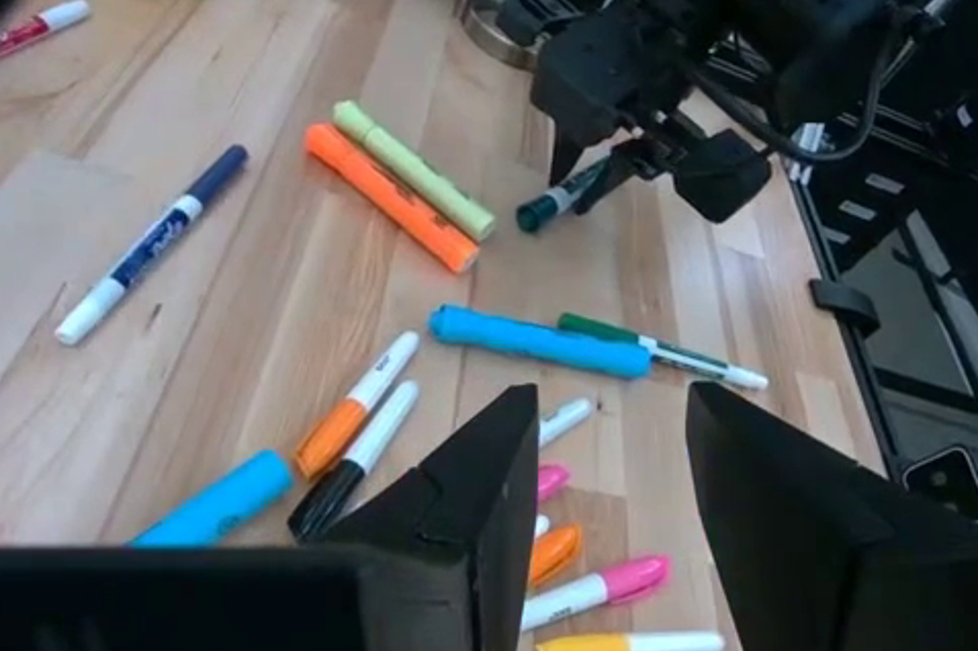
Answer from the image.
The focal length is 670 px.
Scanning this photo from top to bottom, which of the red marker near (70, 11) or the orange highlighter near (330, 144) do you reach last? the orange highlighter
Seen from the camera, does reaching the orange highlighter near (330, 144) from its right put the hand between the blue-and-white marker near (166, 232) and the orange highlighter near (330, 144)? no
If I rotate the picture 270 degrees clockwise, is the gripper below or above the red marker near (70, 11)? above
Rotate this picture by 180°. Which side is the blue-and-white marker near (166, 232) on relative to the pink marker near (629, 580), right or left? right
Trimming the image from the top edge downward, which of the red marker near (70, 11) or the orange highlighter near (330, 144) stays visible longer? the orange highlighter
Nudging the orange highlighter near (330, 144) so it sits further from the image's vertical centre line means moving it which way, left or right? left
